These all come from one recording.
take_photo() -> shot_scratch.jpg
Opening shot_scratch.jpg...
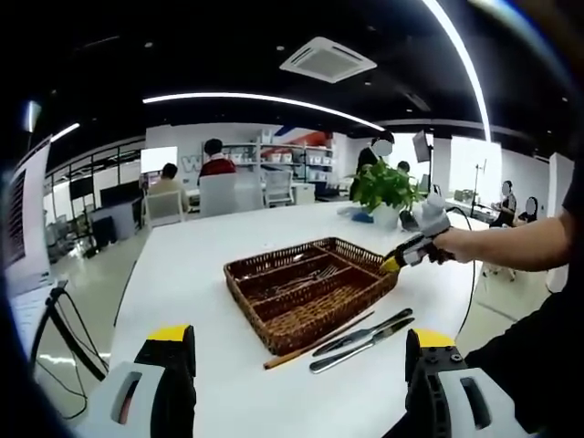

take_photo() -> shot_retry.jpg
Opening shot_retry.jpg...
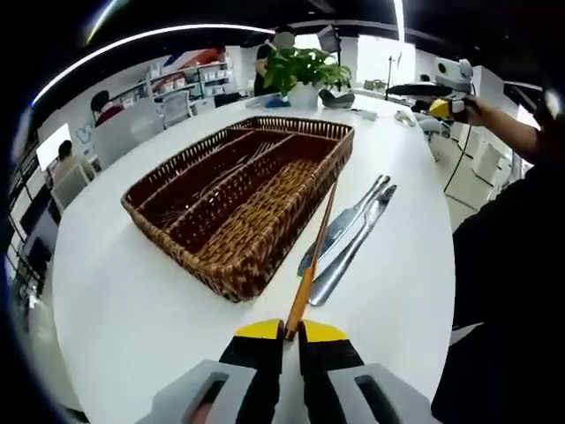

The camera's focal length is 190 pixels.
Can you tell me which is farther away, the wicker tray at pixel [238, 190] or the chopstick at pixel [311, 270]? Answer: The wicker tray.
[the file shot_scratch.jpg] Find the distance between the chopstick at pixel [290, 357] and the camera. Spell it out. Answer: Twenty-five centimetres.
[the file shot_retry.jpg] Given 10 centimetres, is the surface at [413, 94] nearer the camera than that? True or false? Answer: False.
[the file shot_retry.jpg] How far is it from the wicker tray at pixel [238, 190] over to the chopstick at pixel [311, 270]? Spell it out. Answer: Thirteen centimetres.
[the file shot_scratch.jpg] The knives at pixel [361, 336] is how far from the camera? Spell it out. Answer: Twenty-nine centimetres.
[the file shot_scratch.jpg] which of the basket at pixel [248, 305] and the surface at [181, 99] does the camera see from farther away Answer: The surface at [181, 99].
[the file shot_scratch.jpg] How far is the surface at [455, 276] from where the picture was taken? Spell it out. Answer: Forty-four centimetres.
